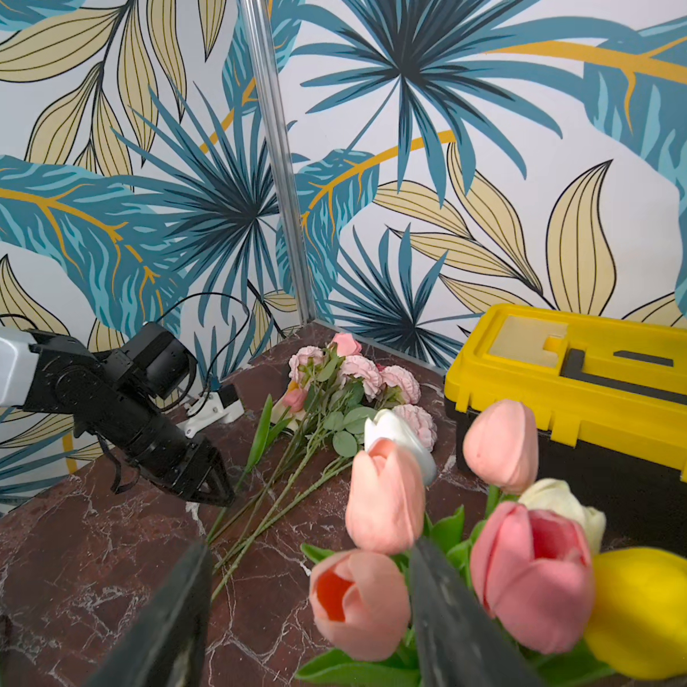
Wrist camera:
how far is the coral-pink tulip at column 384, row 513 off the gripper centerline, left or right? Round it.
3 cm to the right
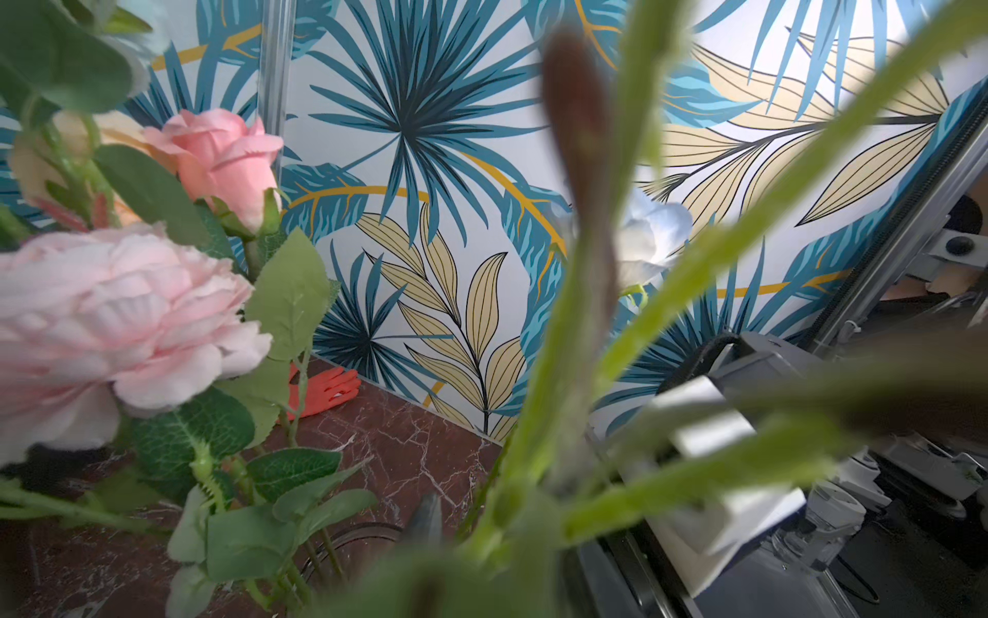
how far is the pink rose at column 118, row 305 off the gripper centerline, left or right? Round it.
11 cm to the left
